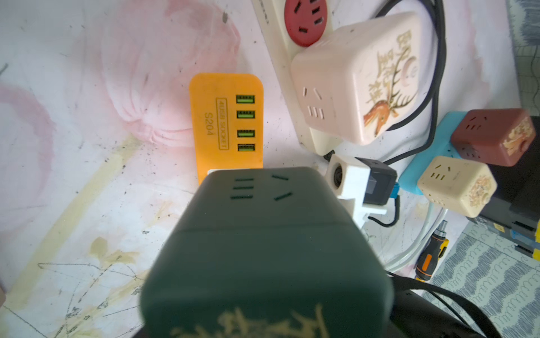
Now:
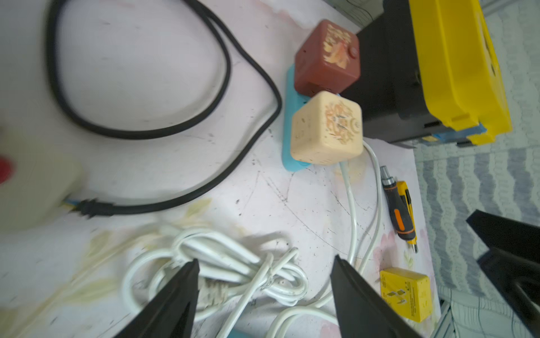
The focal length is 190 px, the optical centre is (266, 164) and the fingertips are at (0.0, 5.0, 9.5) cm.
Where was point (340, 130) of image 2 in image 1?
[476, 196]
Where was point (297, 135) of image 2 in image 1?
[436, 174]
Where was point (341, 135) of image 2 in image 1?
[474, 199]
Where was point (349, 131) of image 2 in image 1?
[479, 200]
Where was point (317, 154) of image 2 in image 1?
[445, 199]
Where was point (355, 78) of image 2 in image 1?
[509, 165]
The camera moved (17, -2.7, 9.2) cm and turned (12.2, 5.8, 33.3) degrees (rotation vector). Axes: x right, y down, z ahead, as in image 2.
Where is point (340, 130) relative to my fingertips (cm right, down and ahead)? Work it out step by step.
Same point in image 1: (476, 196)
Lens distortion: small
Corrected for the turn = (476, 196) rotated by (-12.2, -5.8, -33.3) degrees = (433, 126)
Disparity in x = 433 - 340 = 93 px
Pixels from centre = 433 - 266 = 167 px
Depth = (focal length * move right - pixels from centre * move ahead) / disparity = (190 * 17 - 167 * 9.2) / 93 = (3230 - 1536.4) / 93 = 1693.6 / 93 = 18.2 cm
Right of the camera ~ 7.1 cm
Down from the camera ~ -3.1 cm
Offset = (right, down, depth) - fingertips = (7.1, -3.1, 18.2) - (0.0, 5.0, 9.5) = (7.1, -8.1, 8.7) cm
If I closed now, would that point be between the fingertips? no
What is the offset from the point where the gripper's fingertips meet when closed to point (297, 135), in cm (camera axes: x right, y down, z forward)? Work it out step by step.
Same point in image 1: (436, 174)
Lens distortion: small
Corrected for the turn = (436, 174) rotated by (-12.2, -5.8, -33.3) degrees = (393, 128)
Disparity in x = 393 - 297 = 96 px
Pixels from centre = 393 - 266 = 127 px
Depth = (focal length * move right - pixels from centre * move ahead) / disparity = (190 * 17 - 127 * 9.2) / 96 = (3230 - 1168.4) / 96 = 2061.6 / 96 = 21.5 cm
Right of the camera ~ 3.6 cm
Down from the camera ~ -3.1 cm
Offset = (right, down, depth) - fingertips = (3.6, -3.1, 21.5) - (0.0, 5.0, 9.5) = (3.6, -8.1, 12.0) cm
If I closed now, would that point be between the fingertips? no
